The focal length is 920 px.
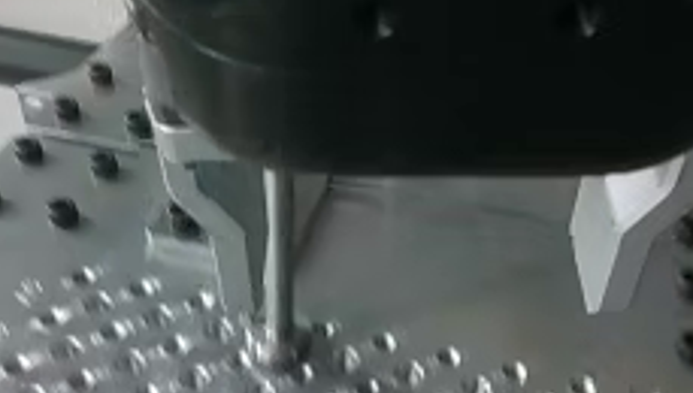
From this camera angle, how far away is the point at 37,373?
0.869 ft

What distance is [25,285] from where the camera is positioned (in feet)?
0.964

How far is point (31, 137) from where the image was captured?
0.354 m

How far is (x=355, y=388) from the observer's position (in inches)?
10.47

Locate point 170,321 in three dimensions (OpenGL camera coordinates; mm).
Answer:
(-54, -39, -283)

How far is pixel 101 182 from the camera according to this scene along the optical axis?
33.7 cm

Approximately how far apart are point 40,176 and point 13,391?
10.3 cm

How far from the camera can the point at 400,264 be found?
1.020 ft

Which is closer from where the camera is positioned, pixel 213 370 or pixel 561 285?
pixel 213 370

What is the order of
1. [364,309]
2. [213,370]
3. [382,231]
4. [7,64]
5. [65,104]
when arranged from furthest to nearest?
1. [7,64]
2. [65,104]
3. [382,231]
4. [364,309]
5. [213,370]

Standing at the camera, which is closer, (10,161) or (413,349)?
(413,349)

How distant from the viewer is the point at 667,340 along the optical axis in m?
0.287

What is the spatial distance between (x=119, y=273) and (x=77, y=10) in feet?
5.160

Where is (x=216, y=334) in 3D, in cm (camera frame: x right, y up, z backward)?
(-4.0, -4.2, -28.1)

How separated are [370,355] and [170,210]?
8.8cm

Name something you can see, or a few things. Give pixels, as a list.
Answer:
- thin rod (279,258)

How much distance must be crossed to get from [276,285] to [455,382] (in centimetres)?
6.1

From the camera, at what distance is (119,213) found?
0.323m
